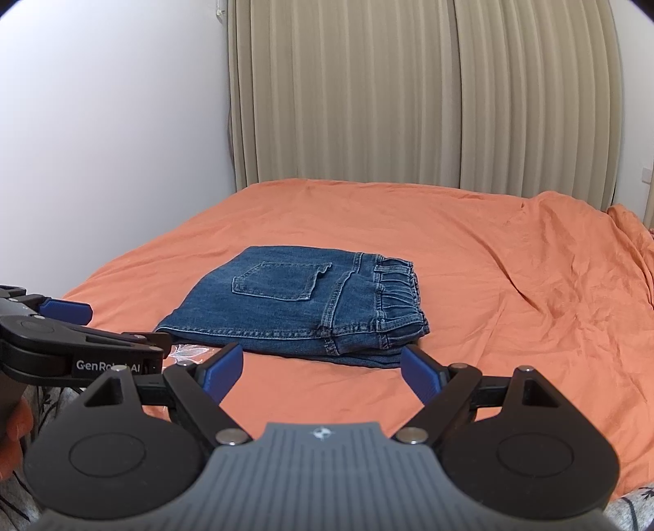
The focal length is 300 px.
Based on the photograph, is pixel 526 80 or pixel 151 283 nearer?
pixel 151 283

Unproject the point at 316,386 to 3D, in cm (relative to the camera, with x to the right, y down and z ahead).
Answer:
(-0.7, 11.3, 31.1)

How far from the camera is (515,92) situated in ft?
4.002

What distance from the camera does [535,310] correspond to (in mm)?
429

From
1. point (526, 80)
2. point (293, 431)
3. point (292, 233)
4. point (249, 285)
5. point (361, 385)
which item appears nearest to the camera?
point (293, 431)

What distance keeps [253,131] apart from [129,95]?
2.801ft

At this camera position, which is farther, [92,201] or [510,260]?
[92,201]

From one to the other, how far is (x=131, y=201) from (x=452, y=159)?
160.4 cm

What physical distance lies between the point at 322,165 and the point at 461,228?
1.136 m

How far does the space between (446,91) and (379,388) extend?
5.341 ft

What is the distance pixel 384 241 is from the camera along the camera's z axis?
0.668 m

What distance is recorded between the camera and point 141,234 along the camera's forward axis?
115.7 cm

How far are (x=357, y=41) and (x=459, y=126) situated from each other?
74.6cm

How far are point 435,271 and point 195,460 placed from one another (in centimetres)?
55.7

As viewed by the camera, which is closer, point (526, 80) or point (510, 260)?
point (510, 260)

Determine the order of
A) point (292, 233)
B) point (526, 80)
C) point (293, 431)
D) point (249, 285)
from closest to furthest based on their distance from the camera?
point (293, 431) → point (249, 285) → point (292, 233) → point (526, 80)

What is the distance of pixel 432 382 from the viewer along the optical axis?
0.312 ft

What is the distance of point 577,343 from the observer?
33.3cm

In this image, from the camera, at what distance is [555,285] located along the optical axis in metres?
0.482

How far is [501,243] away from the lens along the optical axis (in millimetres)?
649

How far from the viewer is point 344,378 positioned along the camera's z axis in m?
0.322

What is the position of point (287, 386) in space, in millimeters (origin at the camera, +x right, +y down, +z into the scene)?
(-36, 113, 309)

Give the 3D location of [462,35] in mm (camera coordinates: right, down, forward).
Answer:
(776, -1352, 1144)
